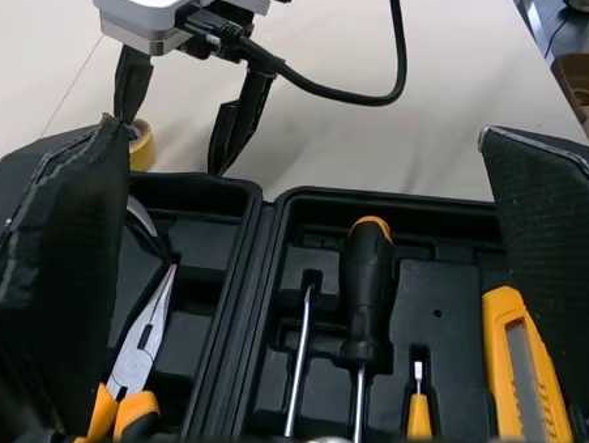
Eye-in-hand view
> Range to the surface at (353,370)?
Roughly 24.3 centimeters.
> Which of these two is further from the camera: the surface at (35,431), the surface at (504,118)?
The surface at (504,118).
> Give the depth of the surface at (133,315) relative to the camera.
Roughly 26.3 centimeters.
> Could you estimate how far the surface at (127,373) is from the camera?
Roughly 23.8 centimeters.
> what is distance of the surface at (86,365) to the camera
Roughly 7.3 centimeters.
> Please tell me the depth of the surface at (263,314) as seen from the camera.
Roughly 25.8 centimeters.
